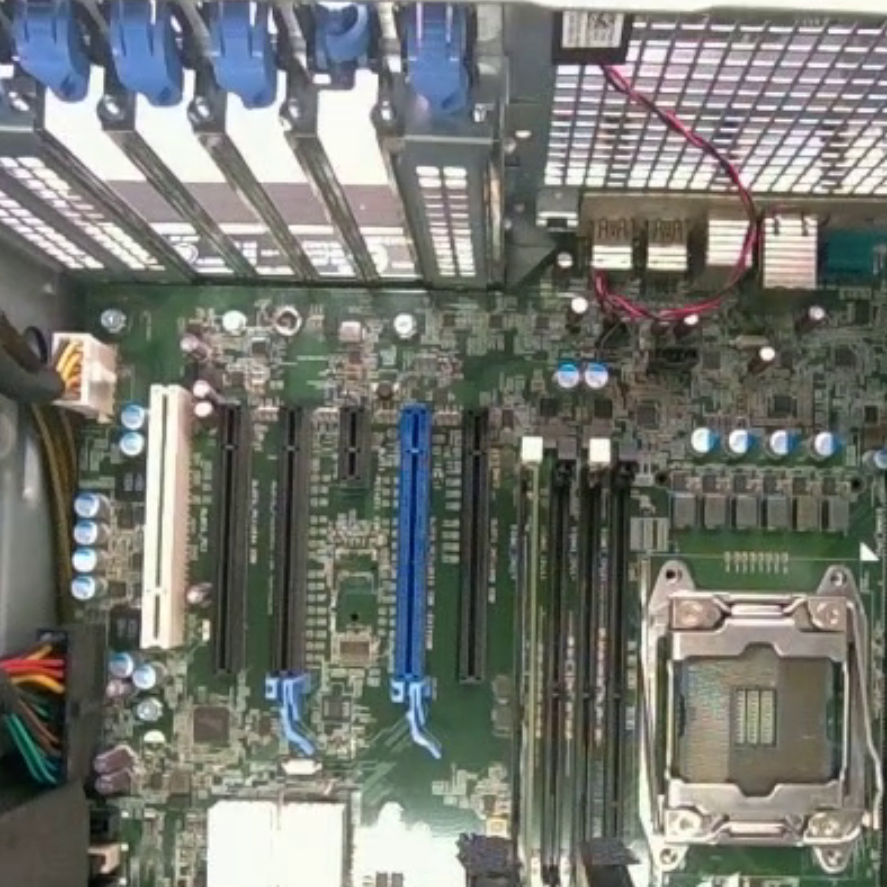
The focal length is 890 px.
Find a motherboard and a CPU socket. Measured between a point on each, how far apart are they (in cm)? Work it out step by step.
Motherboard: pixel (532, 570), depth ≈ 30.3 cm
CPU socket: pixel (757, 748), depth ≈ 30.0 cm
Offset in the image plane ≈ 9.7 cm
Depth offset = 30.3 - 30.0 = 0.3 cm
Total distance = sqrt(offset in the image plane^2 + depth offset^2) = sqrt(9.7^2 + 0.3^2) = 9.7 cm
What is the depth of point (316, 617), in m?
0.304
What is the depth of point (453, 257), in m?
0.277
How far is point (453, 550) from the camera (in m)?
0.304
